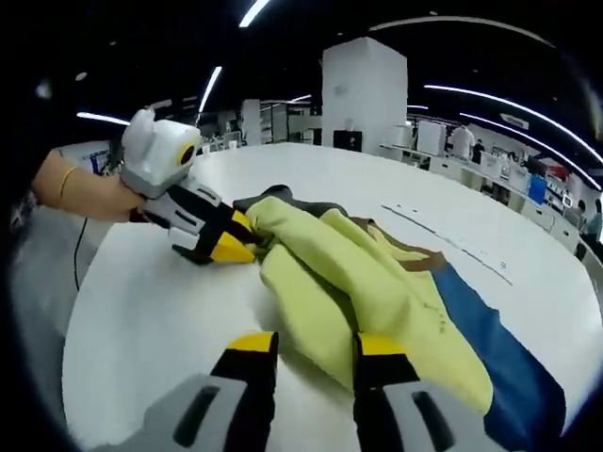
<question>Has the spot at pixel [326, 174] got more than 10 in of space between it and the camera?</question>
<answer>Yes</answer>
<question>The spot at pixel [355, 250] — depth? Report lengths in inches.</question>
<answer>6 in</answer>
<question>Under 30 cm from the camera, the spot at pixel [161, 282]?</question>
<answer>Yes</answer>
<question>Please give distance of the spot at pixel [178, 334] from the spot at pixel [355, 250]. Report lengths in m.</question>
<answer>0.16 m</answer>
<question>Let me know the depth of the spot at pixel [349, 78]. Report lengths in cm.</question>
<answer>211 cm</answer>
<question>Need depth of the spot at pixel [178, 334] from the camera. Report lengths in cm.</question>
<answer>13 cm</answer>
